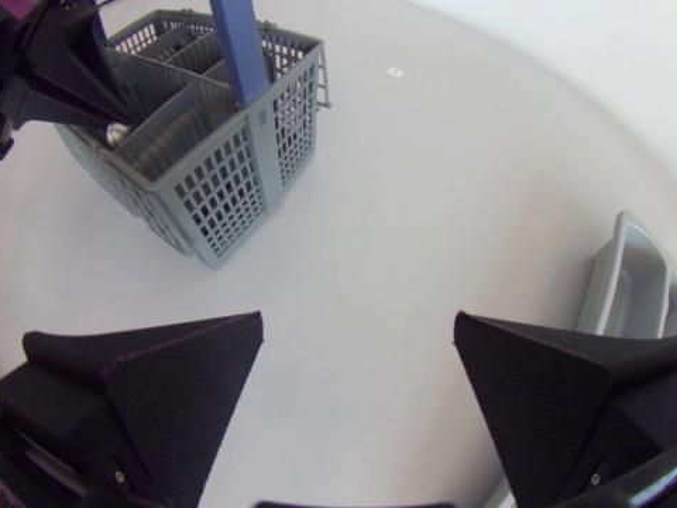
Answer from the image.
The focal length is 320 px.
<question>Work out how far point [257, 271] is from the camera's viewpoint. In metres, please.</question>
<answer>0.240</answer>
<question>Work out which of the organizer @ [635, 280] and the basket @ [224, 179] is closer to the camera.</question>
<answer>basket</answer>
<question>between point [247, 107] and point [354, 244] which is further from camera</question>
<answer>point [354, 244]</answer>
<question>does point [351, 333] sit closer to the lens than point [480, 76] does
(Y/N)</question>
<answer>Y.</answer>
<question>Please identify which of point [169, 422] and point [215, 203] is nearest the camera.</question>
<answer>point [169, 422]</answer>
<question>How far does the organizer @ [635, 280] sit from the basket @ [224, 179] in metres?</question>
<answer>0.394</answer>
